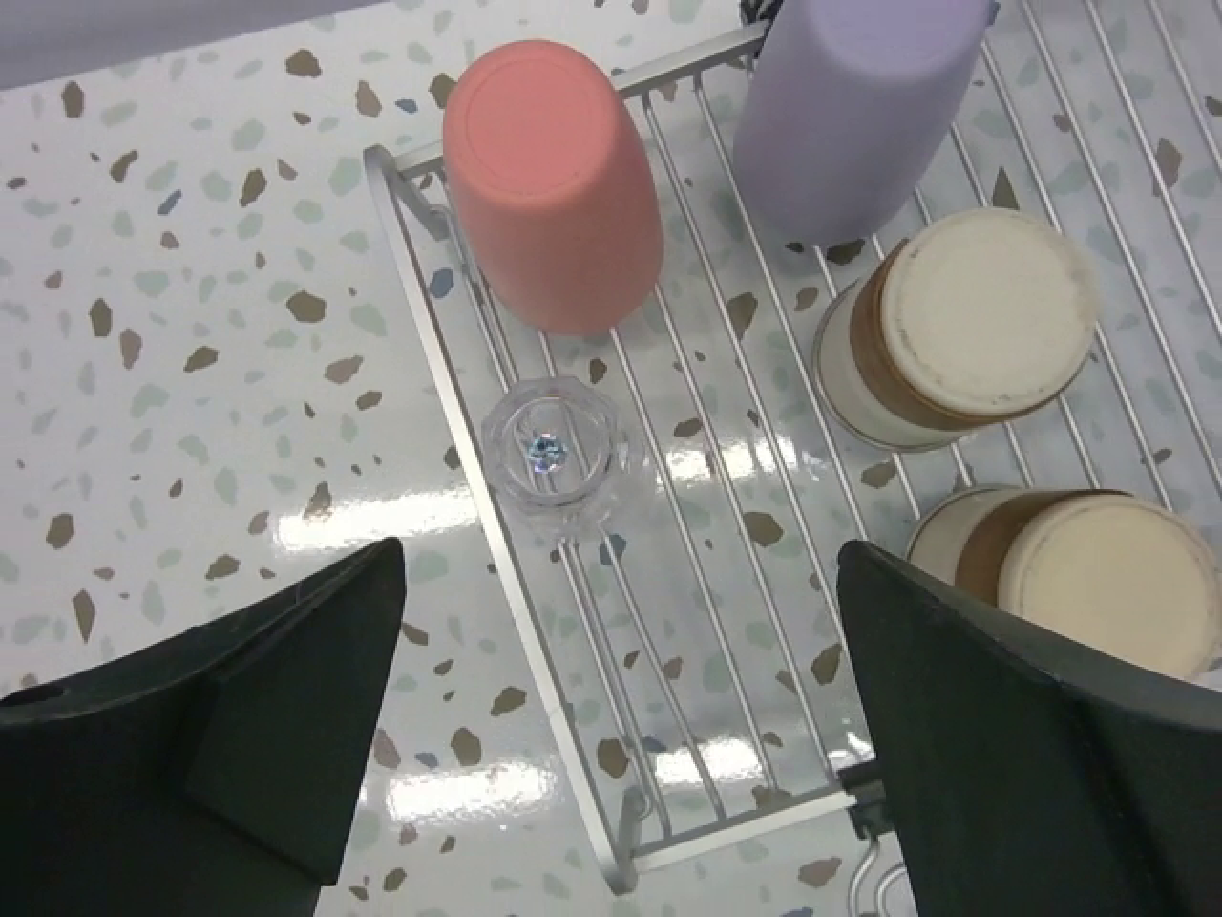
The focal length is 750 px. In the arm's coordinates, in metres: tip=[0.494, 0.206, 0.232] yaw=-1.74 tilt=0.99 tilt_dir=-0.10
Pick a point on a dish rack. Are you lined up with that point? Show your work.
Dish rack: at (715, 660)
Where the gripper would land if it went straight down: (668, 558)
Offset right in the picture ≈ 0.021 m
Offset up in the picture ≈ -0.048 m
Picture right, in the arm's axes = (cos(yaw), sin(yaw)) = (cos(-1.74), sin(-1.74)) = (-0.168, -0.986)
Picture up, in the arm's axes = (-sin(yaw), cos(yaw)) = (0.986, -0.168)
Move = offset right × picture right + offset up × picture up = 0.021 × (-0.168, -0.986) + (-0.048) × (0.986, -0.168) = (-0.051, -0.013) m
Target = tip + move = (0.494, 0.206) + (-0.051, -0.013) = (0.443, 0.193) m
Length of the move = √((-0.051)² + (-0.013)²) = 0.053 m
Lined up (within 0.02 m)? 0.053 ≥ 0.02, so no
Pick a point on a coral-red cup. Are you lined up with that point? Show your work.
Coral-red cup: at (554, 191)
Where the gripper would land if it went straight down: (668, 558)
Offset right in the picture ≈ -0.025 m
Offset up in the picture ≈ 0.105 m
Picture right, in the arm's axes = (cos(yaw), sin(yaw)) = (cos(-1.74), sin(-1.74)) = (-0.168, -0.986)
Picture up, in the arm's axes = (-sin(yaw), cos(yaw)) = (0.986, -0.168)
Move = offset right × picture right + offset up × picture up = -0.025 × (-0.168, -0.986) + 0.105 × (0.986, -0.168) = (0.108, 0.007) m
Target = tip + move = (0.494, 0.206) + (0.108, 0.007) = (0.602, 0.213) m
Length of the move = √(0.108² + 0.007²) = 0.108 m
Lined up (within 0.02 m)? 0.108 ≥ 0.02, so no
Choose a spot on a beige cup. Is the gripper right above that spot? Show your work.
Beige cup: at (1100, 568)
Where the gripper would land if it went straight down: (668, 558)
Offset right in the picture ≈ 0.134 m
Offset up in the picture ≈ -0.002 m
Picture right, in the arm's axes = (cos(yaw), sin(yaw)) = (cos(-1.74), sin(-1.74)) = (-0.168, -0.986)
Picture up, in the arm's axes = (-sin(yaw), cos(yaw)) = (0.986, -0.168)
Move = offset right × picture right + offset up × picture up = 0.134 × (-0.168, -0.986) + (-0.002) × (0.986, -0.168) = (-0.024, -0.132) m
Target = tip + move = (0.494, 0.206) + (-0.024, -0.132) = (0.470, 0.074) m
Length of the move = √((-0.024)² + (-0.132)²) = 0.134 m
Lined up (within 0.02 m)? 0.134 ≥ 0.02, so no
